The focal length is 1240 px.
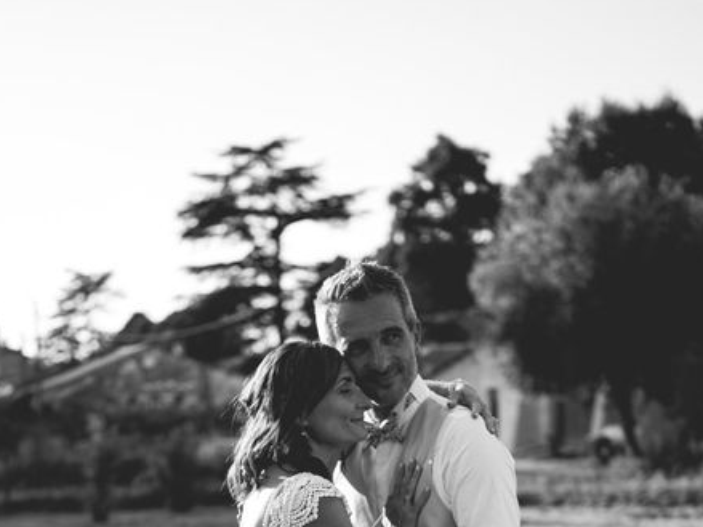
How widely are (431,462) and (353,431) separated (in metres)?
0.29

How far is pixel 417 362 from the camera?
4535 mm

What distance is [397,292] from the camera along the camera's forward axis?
4.45 m

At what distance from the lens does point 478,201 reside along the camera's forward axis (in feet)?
210

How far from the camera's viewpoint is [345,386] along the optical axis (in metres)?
4.05

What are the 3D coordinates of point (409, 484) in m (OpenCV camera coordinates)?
(0.19, 0.72, 4.07)

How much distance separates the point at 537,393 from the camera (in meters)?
40.0

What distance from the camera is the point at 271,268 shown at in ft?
131

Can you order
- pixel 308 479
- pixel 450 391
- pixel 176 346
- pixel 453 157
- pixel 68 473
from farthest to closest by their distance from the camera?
pixel 453 157 → pixel 176 346 → pixel 68 473 → pixel 450 391 → pixel 308 479

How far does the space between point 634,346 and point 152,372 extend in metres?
18.5

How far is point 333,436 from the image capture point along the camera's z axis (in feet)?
13.2

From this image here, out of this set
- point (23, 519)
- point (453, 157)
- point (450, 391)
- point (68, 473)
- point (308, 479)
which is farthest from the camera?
point (453, 157)

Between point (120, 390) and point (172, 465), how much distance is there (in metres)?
17.7

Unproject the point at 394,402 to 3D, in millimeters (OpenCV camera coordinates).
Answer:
(154, 498, 4433)

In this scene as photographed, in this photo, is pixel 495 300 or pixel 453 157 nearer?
pixel 495 300

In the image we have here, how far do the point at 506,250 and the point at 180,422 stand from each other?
12477 millimetres

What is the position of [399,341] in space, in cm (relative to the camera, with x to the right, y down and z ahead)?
(17, 28, 440)

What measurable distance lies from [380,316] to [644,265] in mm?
34025

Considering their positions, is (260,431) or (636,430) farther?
(636,430)

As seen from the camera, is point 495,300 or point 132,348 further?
point 132,348

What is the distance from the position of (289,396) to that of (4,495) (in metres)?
29.6

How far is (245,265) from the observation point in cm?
3966

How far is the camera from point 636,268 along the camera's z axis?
37319 millimetres
